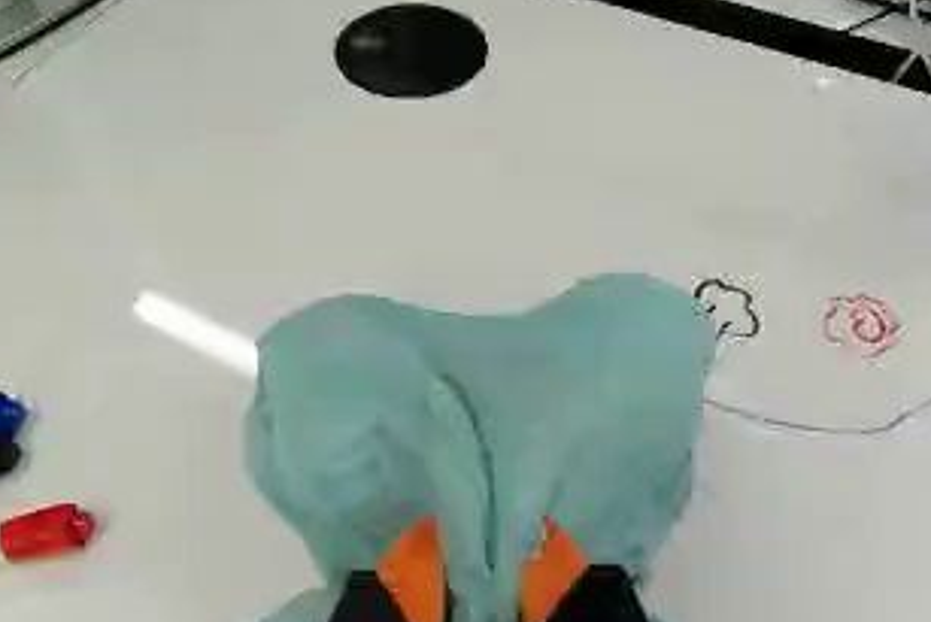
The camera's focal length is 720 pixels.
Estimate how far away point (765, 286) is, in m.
0.340
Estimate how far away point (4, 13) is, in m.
0.511
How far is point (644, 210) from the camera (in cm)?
36.3
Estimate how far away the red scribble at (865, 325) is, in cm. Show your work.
True size ≈ 3.4 cm
Edge pixels: (826, 307), (898, 340)
Size in the image = √((898 - 826)² + (340 - 307)²) = 79 px
Distance = focal length · true size / size in the image = 720 · 3.4 / 79 = 31.0 cm
